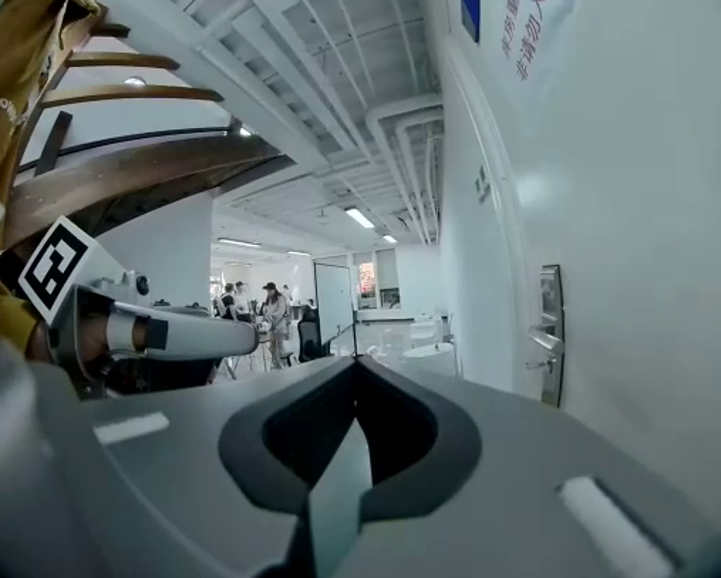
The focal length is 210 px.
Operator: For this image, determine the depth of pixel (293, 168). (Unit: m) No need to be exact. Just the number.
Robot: 1.9
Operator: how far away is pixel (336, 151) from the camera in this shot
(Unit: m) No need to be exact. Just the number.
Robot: 1.7
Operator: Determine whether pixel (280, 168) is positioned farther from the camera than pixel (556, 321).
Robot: Yep
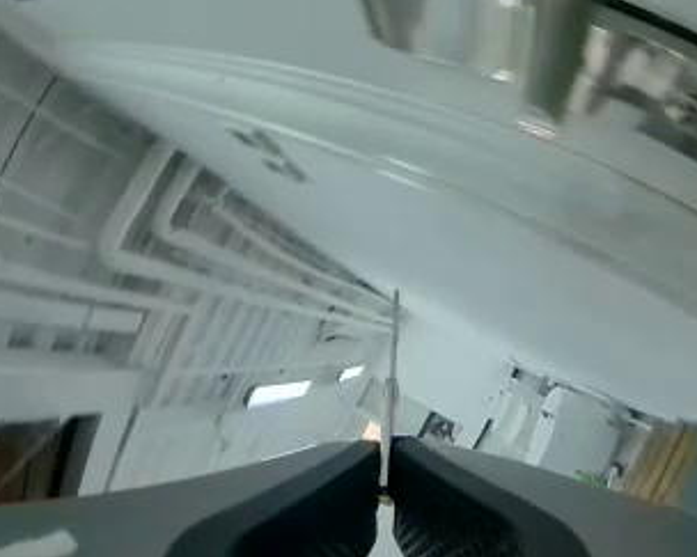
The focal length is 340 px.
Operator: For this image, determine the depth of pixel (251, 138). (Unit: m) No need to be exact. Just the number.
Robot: 0.6
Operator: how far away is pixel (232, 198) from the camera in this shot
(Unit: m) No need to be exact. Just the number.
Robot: 1.7
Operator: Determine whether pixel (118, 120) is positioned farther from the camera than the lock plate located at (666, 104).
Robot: Yep
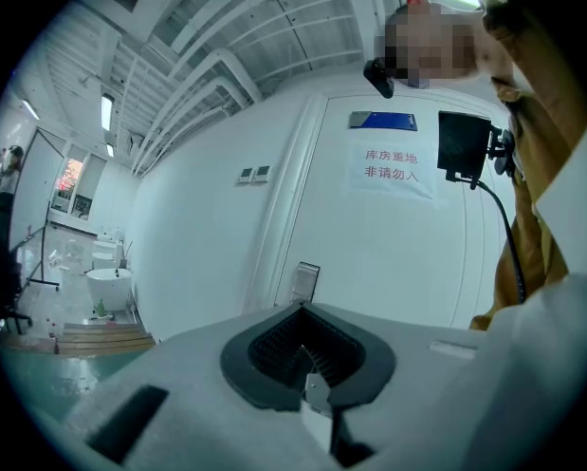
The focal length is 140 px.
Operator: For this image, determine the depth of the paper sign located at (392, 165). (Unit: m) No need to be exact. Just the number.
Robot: 0.4
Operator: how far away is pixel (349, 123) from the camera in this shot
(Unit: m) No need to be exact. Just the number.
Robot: 0.5
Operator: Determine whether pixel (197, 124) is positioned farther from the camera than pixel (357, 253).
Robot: Yep
